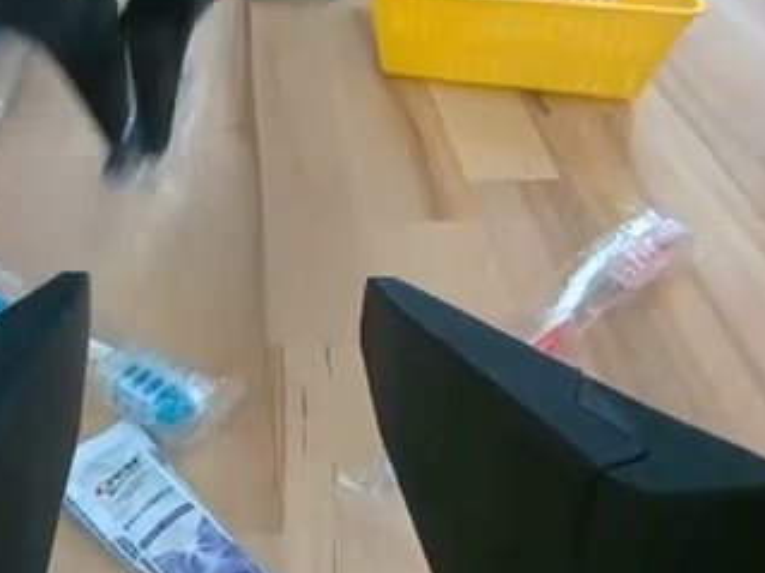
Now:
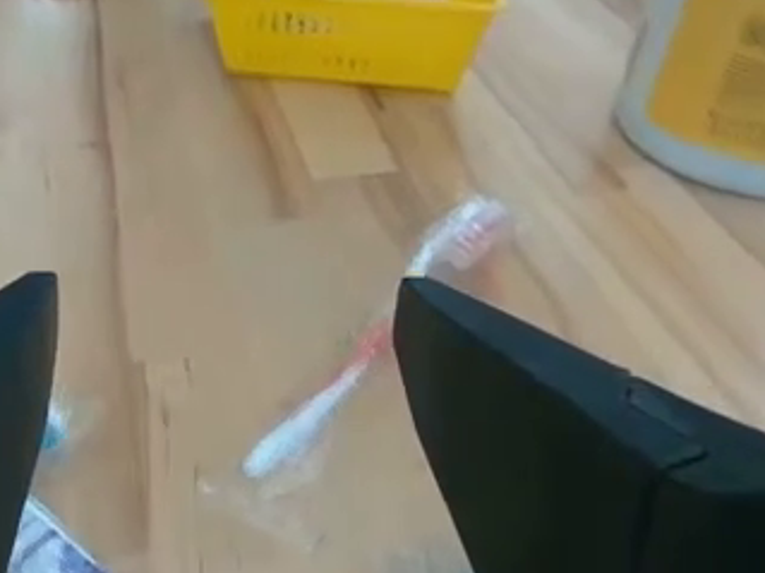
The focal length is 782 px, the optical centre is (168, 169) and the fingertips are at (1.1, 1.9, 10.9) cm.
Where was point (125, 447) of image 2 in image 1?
[263, 427]
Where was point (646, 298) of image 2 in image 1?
out of view
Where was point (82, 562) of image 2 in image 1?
[218, 536]
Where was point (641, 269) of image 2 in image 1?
out of view
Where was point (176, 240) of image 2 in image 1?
[322, 231]
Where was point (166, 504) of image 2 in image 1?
[301, 489]
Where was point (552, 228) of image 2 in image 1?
[737, 253]
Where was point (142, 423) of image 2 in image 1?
[279, 404]
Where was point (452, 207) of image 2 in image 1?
[621, 221]
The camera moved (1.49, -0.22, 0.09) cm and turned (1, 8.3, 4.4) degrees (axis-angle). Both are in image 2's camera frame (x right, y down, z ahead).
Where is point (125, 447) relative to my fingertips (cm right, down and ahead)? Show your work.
In image 1: (263, 427)
Lens distortion: small
Without the rotation = (263, 427) rotated by (-1, -8.3, -4.4) degrees = (170, 436)
Parallax in x = 170 − 125 = 45 px
Pixels from centre = 170 − 168 = 2 px
Depth = (focal length × move right − pixels from centre × move ahead) ÷ parallax = (782 × 1.49 − 2 × 0.09) ÷ 45 = (1165.18 − 0.18) ÷ 45 = 1165 ÷ 45 = 25.9 cm
Right of the camera = (x − centre x) × depth ÷ focal length = (125 − 168) × 25.9 ÷ 782 = -1.4 cm
Down from the camera = (y − centre y) × depth ÷ focal length = (447 − 169) × 25.9 ÷ 782 = 9.2 cm
From the fingertips = (right, down, depth) − fingertips = (-1.4, 9.2, 25.9) − (1.1, 1.9, 10.9) = (-2.5, 7.3, 15.0) cm
Would the fingertips close on that exact spot? no
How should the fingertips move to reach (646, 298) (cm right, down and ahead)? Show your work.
In image 1: out of view, so can't triangulate
Estimated depth ≈ 29.8 cm
Right of the camera ≈ 18.4 cm
Down from the camera ≈ 5.0 cm
From the fingertips = (right, down, depth) − fingertips = (18.4, 5.0, 29.8) − (1.1, 1.9, 10.9) = (17.3, 3.1, 18.9) cm
Would the fingertips close on that exact spot? no
